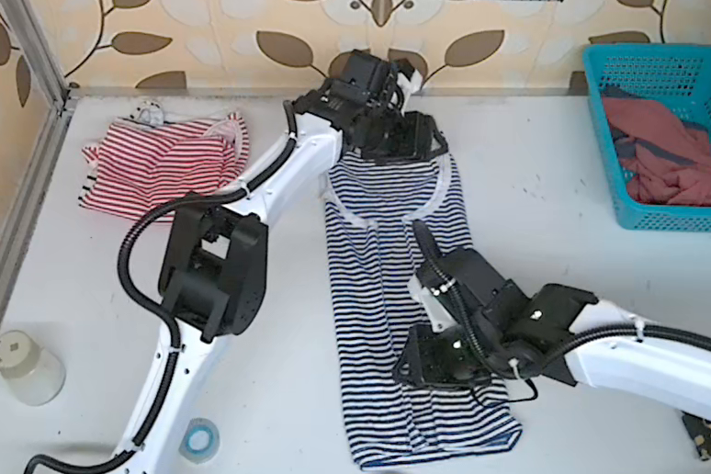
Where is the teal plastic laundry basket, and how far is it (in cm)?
(694, 143), 113.3 cm
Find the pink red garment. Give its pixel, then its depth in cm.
(655, 177), 105.8 cm
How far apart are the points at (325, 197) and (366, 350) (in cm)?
25.6
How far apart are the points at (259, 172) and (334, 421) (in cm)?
36.8
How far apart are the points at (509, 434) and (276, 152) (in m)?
0.454
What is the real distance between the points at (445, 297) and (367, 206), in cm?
43.1
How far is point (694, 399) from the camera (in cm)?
50.7
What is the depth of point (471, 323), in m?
0.659
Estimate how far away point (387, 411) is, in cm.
86.4
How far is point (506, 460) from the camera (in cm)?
84.1
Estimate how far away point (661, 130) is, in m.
1.139
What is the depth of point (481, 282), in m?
0.661
